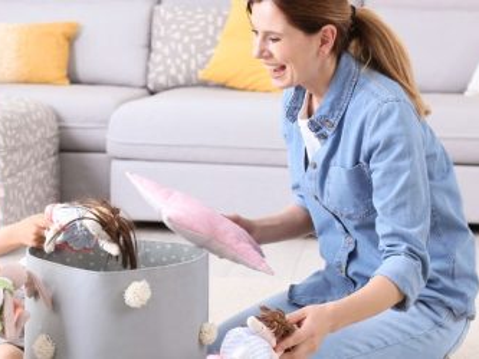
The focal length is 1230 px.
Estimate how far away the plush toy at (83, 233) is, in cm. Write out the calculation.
Edges: (48, 220), (136, 237)
True size ~ 13.3 cm
Size in pixels = sqrt((136 - 48)**2 + (237 - 220)**2) = 90 px
Depth = focal length * true size / size in pixels = 1230 * 13.3 / 90 = 181.8 cm
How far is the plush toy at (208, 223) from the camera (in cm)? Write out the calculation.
Edges: (129, 180), (268, 263)
True size ~ 25.4 cm
Size in pixels = sqrt((268 - 129)**2 + (263 - 180)**2) = 162 px
Depth = focal length * true size / size in pixels = 1230 * 25.4 / 162 = 192.9 cm
